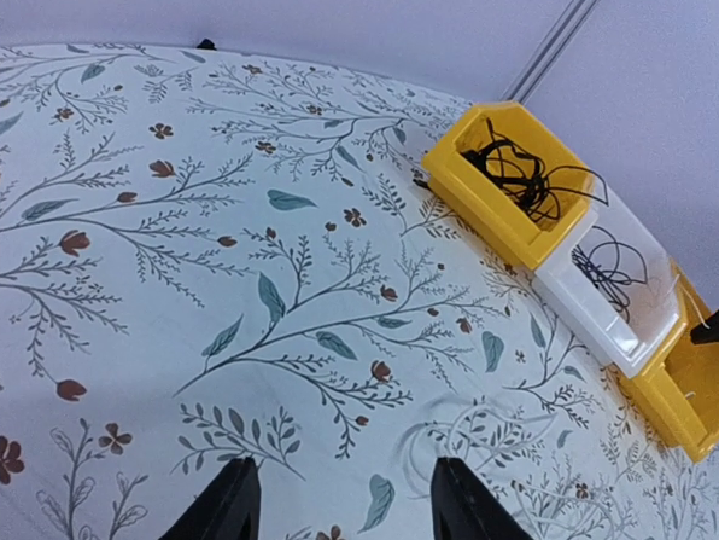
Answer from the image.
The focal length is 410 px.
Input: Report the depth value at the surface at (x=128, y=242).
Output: ~18.0cm
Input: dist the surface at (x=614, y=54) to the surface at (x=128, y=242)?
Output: ~74.7cm
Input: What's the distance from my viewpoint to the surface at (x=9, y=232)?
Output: ~14.7cm
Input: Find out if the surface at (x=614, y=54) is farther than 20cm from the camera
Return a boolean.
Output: true
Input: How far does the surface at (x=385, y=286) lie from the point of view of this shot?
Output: ~24.4cm
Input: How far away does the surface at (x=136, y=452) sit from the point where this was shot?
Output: ~12.7cm
